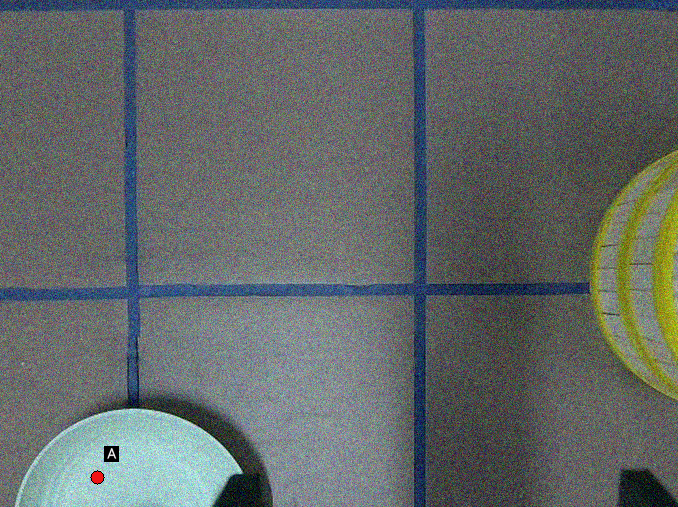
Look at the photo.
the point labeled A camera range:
49.0 cm
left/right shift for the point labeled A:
left by 25.9 cm
